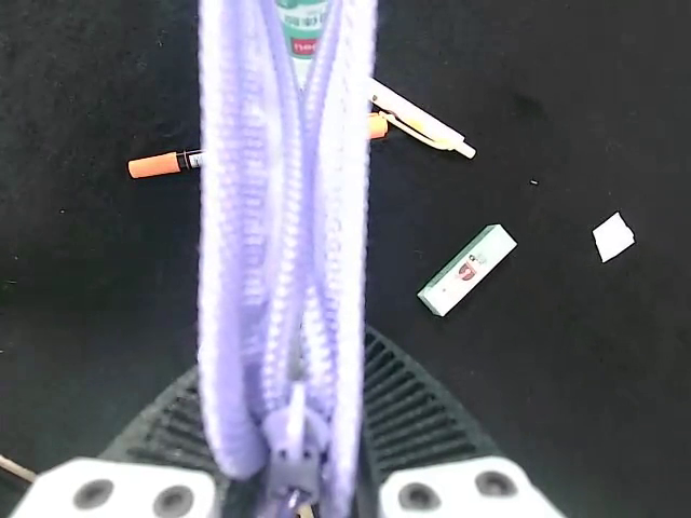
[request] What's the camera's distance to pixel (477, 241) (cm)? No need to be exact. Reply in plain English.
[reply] The camera is 28 centimetres from pixel (477, 241).
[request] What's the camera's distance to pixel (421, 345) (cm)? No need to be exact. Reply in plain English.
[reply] The camera is 29 centimetres from pixel (421, 345).
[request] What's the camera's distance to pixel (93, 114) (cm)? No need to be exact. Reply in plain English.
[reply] The camera is 27 centimetres from pixel (93, 114).
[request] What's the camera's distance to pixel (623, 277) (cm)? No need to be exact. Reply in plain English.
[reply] The camera is 30 centimetres from pixel (623, 277).
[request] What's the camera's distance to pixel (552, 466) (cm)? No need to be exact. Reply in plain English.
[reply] The camera is 29 centimetres from pixel (552, 466).
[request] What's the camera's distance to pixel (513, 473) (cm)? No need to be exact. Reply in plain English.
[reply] The camera is 8 centimetres from pixel (513, 473).
